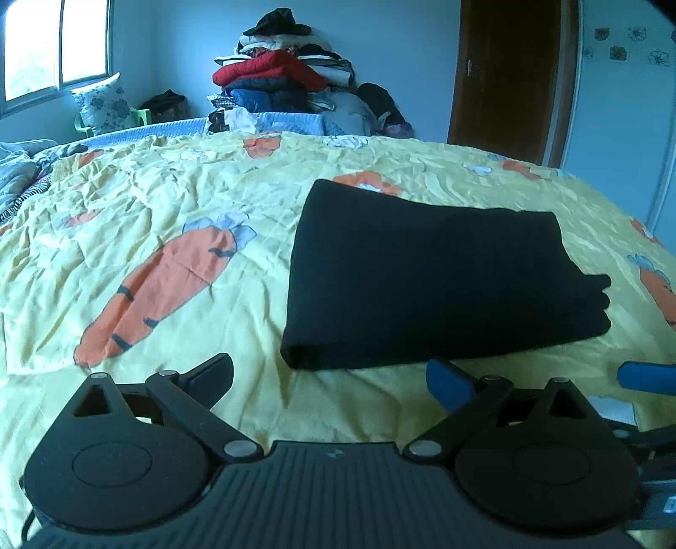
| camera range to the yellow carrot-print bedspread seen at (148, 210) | 35.1 cm |
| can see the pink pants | false |
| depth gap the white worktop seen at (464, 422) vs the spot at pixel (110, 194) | white worktop not visible |
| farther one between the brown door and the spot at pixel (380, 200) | the brown door |
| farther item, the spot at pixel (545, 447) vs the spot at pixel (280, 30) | the spot at pixel (280, 30) |
